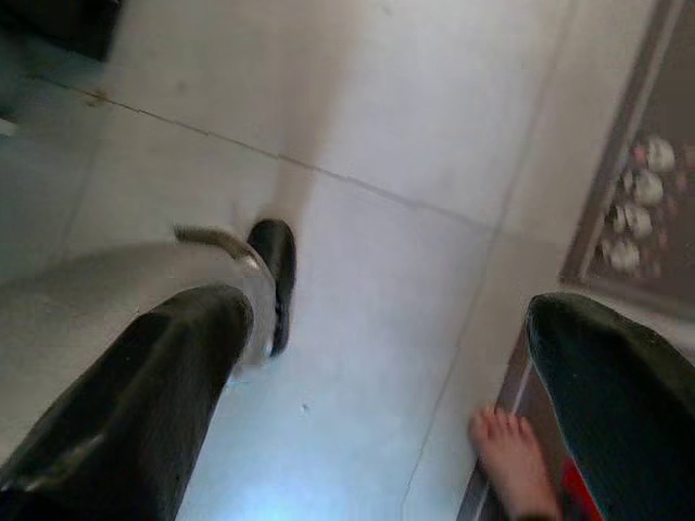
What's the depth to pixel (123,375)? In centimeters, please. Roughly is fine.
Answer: 6 centimeters
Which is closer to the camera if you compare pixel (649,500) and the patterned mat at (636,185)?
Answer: pixel (649,500)
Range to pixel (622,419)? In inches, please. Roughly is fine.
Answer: 3 inches
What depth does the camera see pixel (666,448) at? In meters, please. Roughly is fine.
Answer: 0.06 meters
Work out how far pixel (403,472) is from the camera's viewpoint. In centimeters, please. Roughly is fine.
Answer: 66 centimeters
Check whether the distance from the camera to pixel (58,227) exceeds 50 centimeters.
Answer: yes
